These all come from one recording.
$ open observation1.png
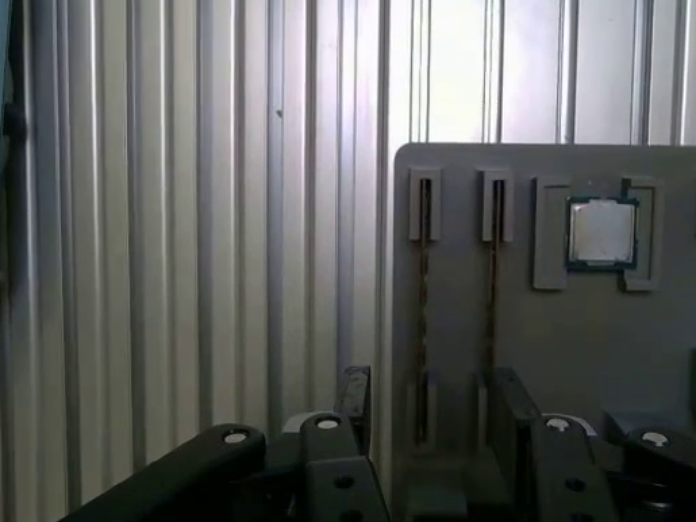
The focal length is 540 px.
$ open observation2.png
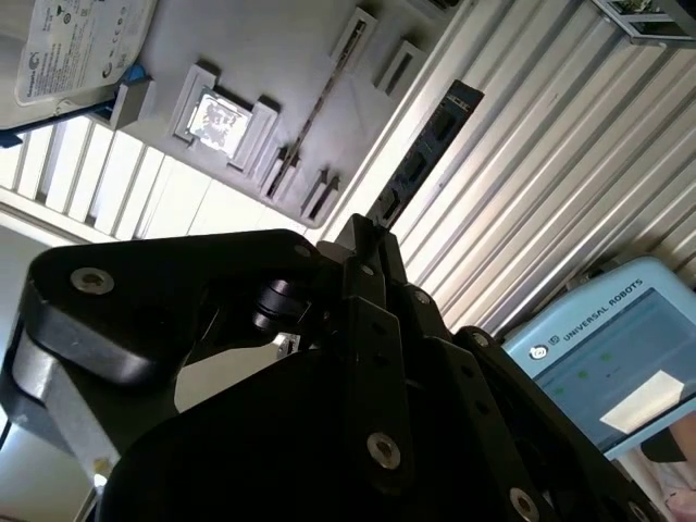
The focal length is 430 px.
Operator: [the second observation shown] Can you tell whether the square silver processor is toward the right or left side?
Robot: Left
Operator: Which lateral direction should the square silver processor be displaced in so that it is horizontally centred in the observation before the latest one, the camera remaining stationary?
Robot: Left
